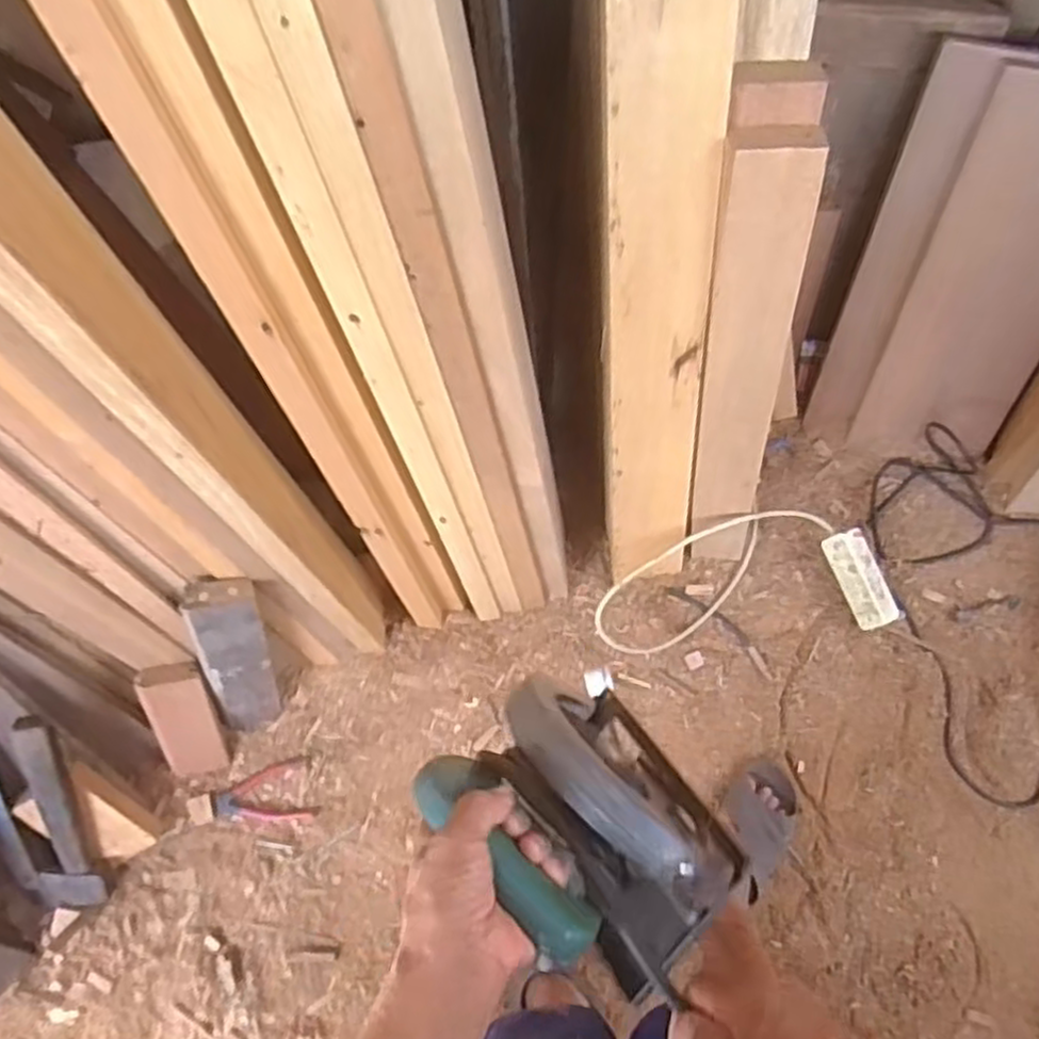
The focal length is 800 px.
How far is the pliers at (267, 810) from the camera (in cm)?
123.4
